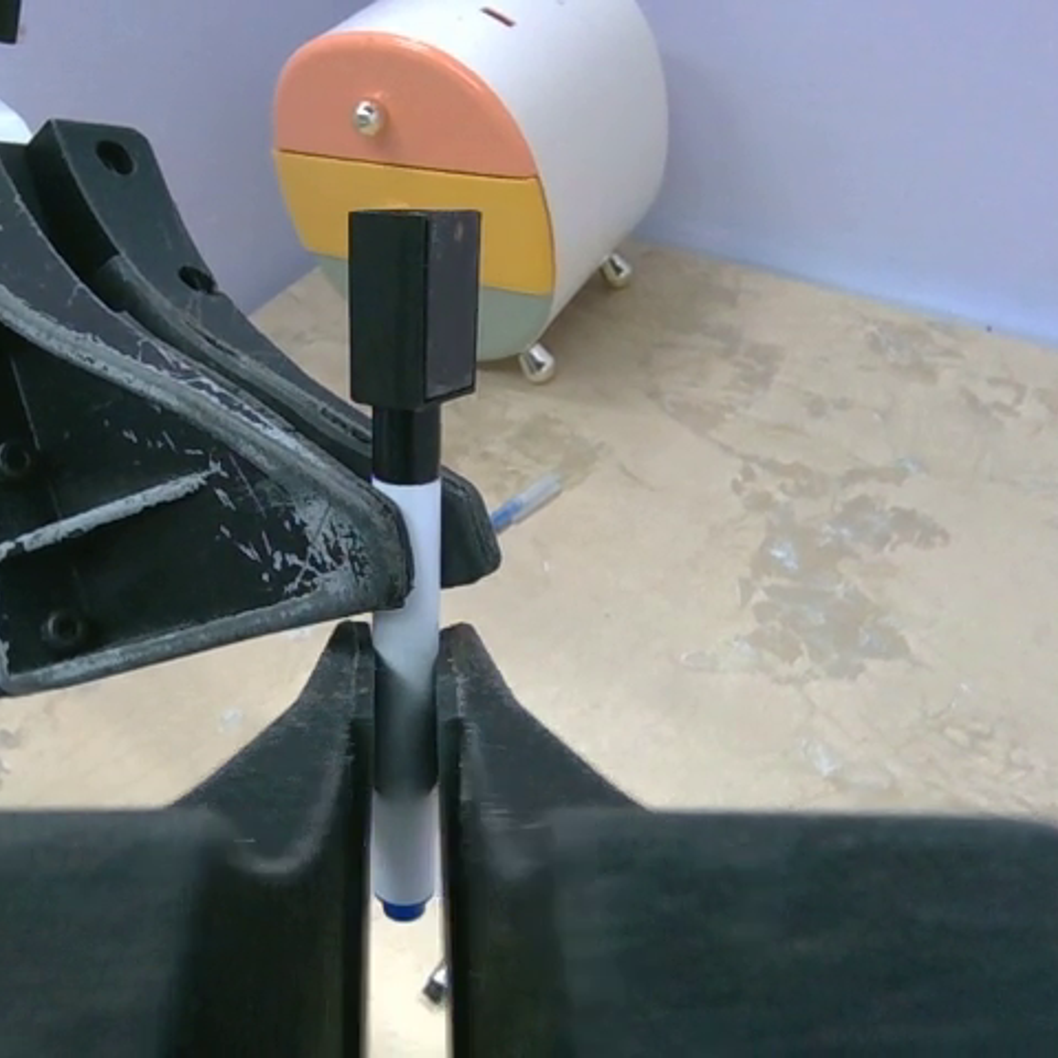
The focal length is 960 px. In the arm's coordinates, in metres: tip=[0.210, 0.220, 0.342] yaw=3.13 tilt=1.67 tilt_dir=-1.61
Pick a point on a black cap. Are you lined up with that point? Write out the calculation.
Black cap: at (415, 300)
Where the gripper would land, going straight down: (408, 643)
Offset right in the picture: about 0.016 m
Offset up in the picture: about 0.002 m
Picture right, in the arm's axes = (cos(yaw), sin(yaw)) = (cos(3.13), sin(3.13)) = (-1.000, 0.012)
Picture up, in the arm's axes = (-sin(yaw), cos(yaw)) = (-0.012, -1.000)
Move = offset right * picture right + offset up * picture up = 0.016 * (-1.000, 0.012) + 0.002 * (-0.012, -1.000) = (-0.016, -0.002) m
New position = tip + move = (0.210, 0.220) + (-0.016, -0.002) = (0.194, 0.218) m
Length of the move = sqrt((-0.016)^2 + (-0.002)^2) = 0.016 m
Lined up (within 0.02 m)? 0.016 < 0.02, so yes
